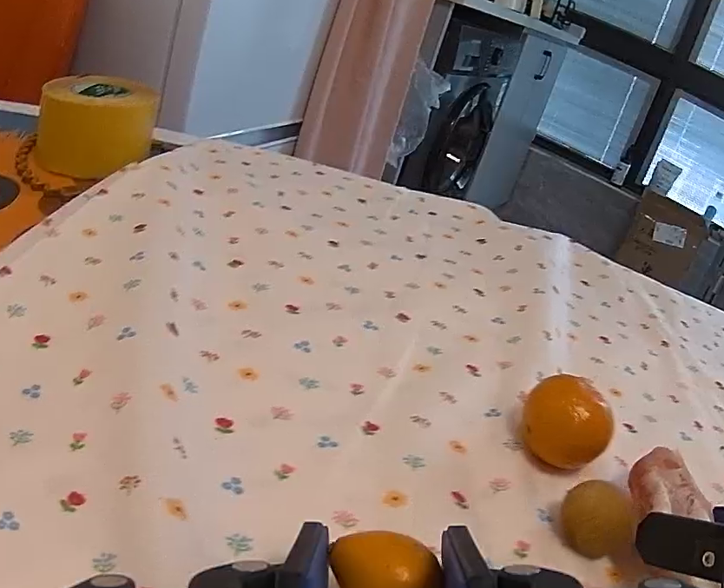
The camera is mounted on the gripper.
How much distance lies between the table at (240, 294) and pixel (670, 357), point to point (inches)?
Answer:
around 10.5 in
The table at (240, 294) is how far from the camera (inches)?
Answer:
around 11.7 in
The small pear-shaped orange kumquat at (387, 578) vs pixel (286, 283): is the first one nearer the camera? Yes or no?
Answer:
yes
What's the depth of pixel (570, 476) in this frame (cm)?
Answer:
around 24.7 cm
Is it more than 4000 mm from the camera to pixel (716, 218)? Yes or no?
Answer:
no
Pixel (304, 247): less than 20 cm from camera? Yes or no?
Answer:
no
